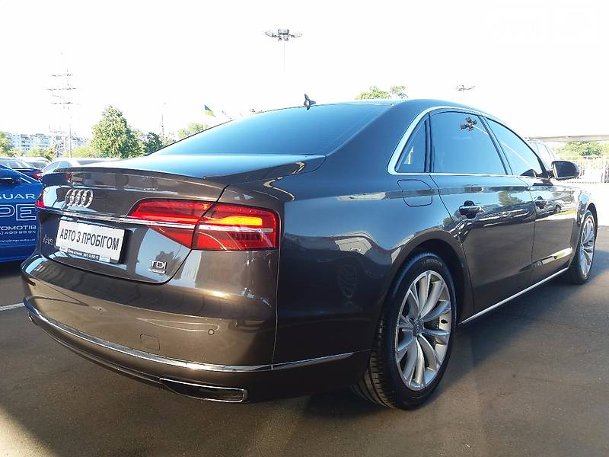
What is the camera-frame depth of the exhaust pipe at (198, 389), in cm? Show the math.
Edge pixels: (161, 385), (247, 396)
Physical size across the line of sight ≈ 28.3 cm
Size in pixels = sqrt((247 - 161)^2 + (396 - 385)^2) = 87 px
Focal length ≈ 490 px
Distance = focal length * physical size / size in pixels = 490 * 28.3 / 87 = 159.4 cm
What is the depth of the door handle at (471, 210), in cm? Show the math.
Edge pixels: (466, 218), (479, 205)
Physical size across the line of sight ≈ 8.4 cm
Size in pixels = sqrt((479 - 466)^2 + (218 - 205)^2) = 18 px
Distance = focal length * physical size / size in pixels = 490 * 8.4 / 18 = 228.7 cm
